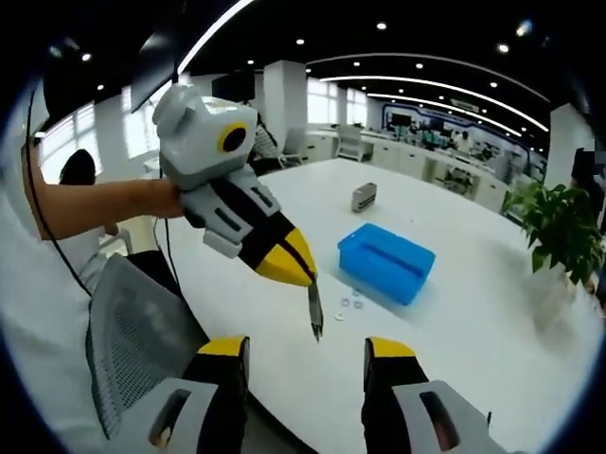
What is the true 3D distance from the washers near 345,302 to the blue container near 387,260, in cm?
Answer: 14.7 centimeters
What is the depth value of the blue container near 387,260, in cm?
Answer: 39.6 centimeters
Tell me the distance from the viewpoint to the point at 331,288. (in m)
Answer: 0.344 meters
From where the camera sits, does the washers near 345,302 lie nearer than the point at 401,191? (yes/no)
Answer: Yes
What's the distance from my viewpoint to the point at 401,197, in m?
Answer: 0.699 meters
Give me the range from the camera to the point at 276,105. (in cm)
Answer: 336.0 centimeters
